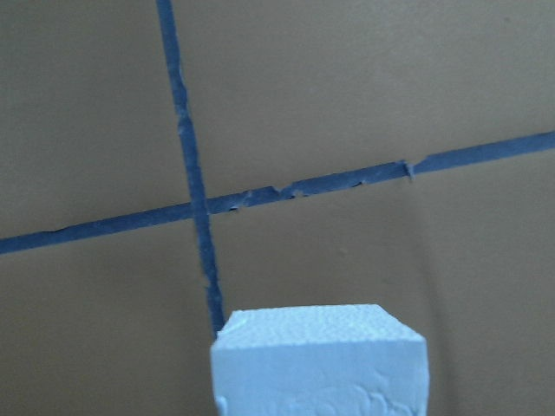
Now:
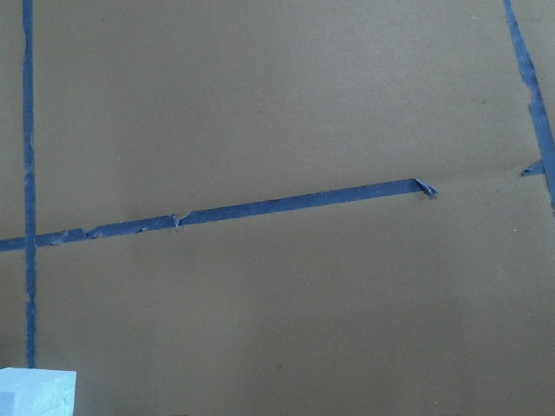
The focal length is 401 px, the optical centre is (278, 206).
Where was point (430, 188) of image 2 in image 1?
out of view
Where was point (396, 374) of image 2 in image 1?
out of view
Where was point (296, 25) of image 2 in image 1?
out of view
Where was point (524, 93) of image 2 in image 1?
out of view
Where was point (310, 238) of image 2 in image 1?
out of view
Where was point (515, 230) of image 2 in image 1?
out of view
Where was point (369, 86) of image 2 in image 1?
out of view
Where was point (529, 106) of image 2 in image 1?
out of view
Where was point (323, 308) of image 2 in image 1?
out of view
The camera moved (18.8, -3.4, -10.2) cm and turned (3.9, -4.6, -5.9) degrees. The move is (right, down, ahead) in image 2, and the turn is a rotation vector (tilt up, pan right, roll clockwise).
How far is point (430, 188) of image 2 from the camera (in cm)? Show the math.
Same point in image 1: out of view, so can't triangulate
Depth by eye: about 28.1 cm
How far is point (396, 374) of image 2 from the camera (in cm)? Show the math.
Same point in image 1: out of view, so can't triangulate
Depth by eye: about 26.7 cm
